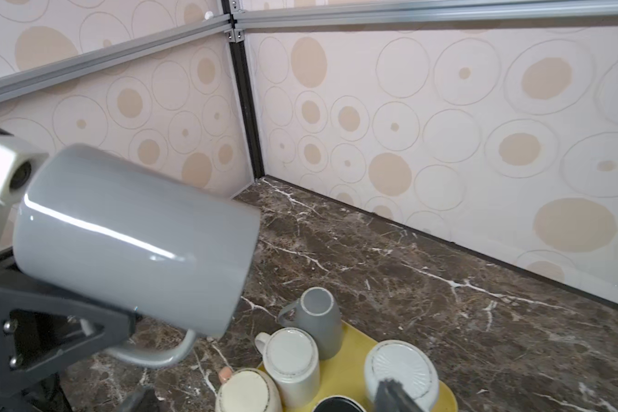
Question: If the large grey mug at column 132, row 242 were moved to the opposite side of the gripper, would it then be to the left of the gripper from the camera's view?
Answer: No.

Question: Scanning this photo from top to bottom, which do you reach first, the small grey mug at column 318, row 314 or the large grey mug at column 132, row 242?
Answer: The large grey mug.

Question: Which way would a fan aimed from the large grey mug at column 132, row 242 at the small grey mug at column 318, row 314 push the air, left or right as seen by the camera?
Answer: Right.

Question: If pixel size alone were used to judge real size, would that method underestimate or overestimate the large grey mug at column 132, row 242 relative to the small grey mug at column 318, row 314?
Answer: Overestimate.

